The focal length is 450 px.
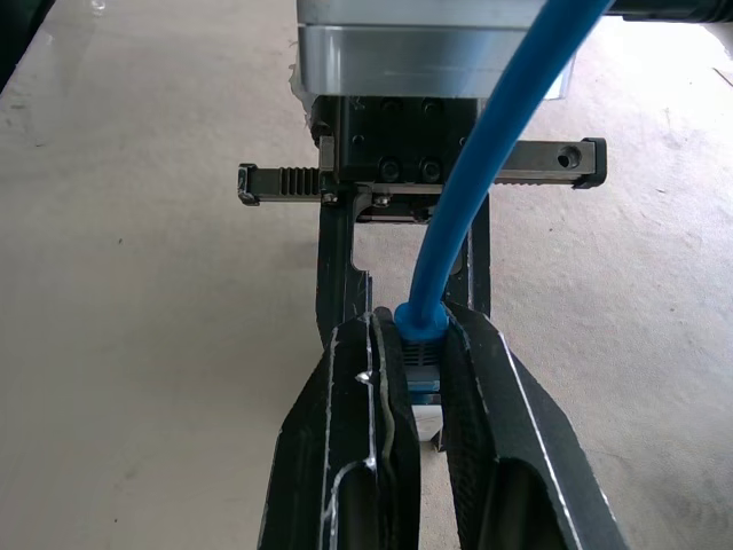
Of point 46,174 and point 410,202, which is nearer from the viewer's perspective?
point 410,202

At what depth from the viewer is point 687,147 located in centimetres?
21.8

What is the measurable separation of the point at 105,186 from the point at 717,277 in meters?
0.253

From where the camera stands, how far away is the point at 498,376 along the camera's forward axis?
0.068m

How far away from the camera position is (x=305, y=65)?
0.084 metres

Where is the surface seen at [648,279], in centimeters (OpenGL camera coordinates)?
(11.1, -0.2, -17.2)

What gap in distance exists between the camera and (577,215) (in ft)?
0.622

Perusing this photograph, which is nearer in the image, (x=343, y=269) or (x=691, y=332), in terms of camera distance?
(x=343, y=269)

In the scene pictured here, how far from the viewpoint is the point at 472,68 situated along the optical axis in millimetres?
77

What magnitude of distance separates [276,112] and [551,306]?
0.513 feet

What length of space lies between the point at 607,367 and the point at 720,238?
0.087 meters

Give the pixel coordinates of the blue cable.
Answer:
[477, 194]

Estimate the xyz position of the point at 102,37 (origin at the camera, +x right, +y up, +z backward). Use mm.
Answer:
(-148, 136, -255)

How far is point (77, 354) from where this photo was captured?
0.148 m

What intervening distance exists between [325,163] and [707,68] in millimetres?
260

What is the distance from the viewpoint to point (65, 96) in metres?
0.226

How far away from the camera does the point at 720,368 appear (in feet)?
0.496

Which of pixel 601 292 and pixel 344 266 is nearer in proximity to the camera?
pixel 344 266
